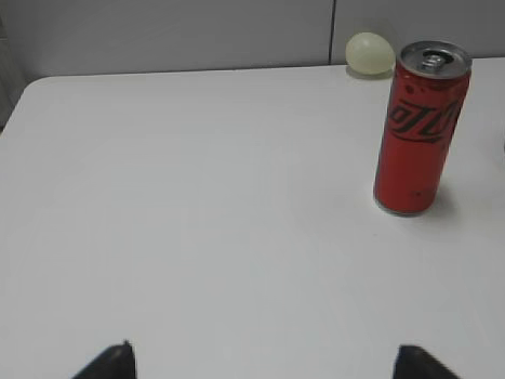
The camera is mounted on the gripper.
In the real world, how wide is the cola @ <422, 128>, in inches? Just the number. 2.0
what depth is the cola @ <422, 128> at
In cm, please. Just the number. 39.4
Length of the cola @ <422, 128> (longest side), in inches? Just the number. 5.6
